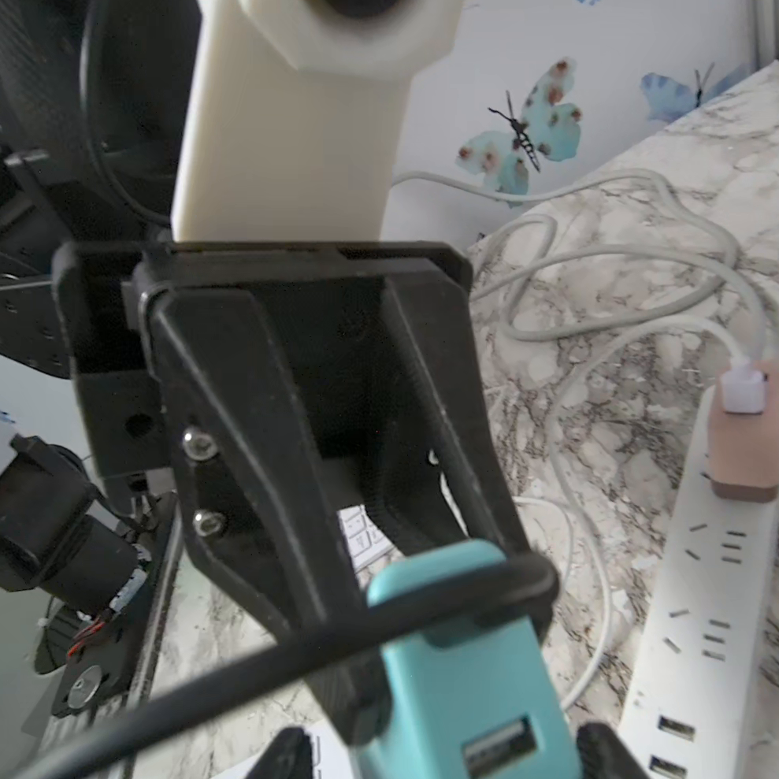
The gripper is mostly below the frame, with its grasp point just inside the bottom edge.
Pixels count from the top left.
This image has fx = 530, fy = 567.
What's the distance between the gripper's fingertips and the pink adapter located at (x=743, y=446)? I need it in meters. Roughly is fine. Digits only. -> 0.19
